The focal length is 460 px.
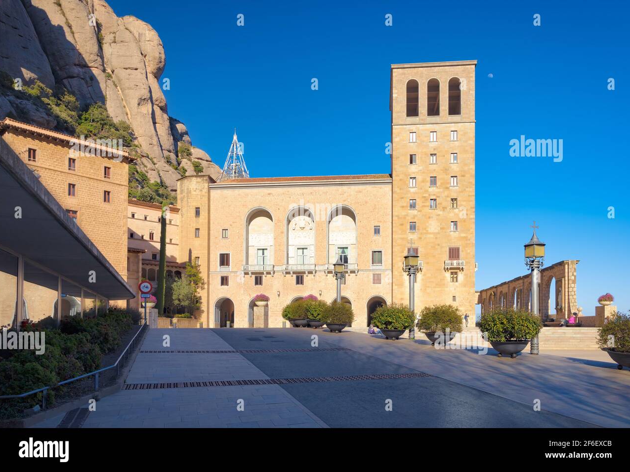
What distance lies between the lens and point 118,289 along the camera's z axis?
20255mm

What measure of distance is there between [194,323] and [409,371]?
40712 mm

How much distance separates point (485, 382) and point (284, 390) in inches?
182

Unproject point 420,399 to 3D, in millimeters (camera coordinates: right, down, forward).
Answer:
(1969, 3049, 8562)

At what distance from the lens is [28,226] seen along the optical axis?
7385mm

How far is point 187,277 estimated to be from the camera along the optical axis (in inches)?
2088

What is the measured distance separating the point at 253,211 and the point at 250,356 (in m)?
40.3

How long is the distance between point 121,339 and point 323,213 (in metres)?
36.6

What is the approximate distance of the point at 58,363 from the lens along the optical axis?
815 centimetres

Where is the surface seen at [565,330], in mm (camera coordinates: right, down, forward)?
(12715, 4776, 23337)

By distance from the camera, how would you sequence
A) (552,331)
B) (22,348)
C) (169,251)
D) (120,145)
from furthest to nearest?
(120,145), (169,251), (552,331), (22,348)

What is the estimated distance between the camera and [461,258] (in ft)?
163

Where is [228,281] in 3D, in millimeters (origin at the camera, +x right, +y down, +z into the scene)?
(-10121, 5290, 53850)

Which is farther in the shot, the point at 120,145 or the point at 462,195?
the point at 120,145

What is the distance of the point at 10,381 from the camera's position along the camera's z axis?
22.5ft

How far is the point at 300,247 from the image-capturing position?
179ft

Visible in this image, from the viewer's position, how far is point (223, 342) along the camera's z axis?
2042cm

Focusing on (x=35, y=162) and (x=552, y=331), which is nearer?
(x=552, y=331)

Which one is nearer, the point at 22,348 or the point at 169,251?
the point at 22,348

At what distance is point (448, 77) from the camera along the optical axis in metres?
52.6

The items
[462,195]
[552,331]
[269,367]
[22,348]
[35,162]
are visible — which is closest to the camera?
[22,348]

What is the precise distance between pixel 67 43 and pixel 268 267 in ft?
189
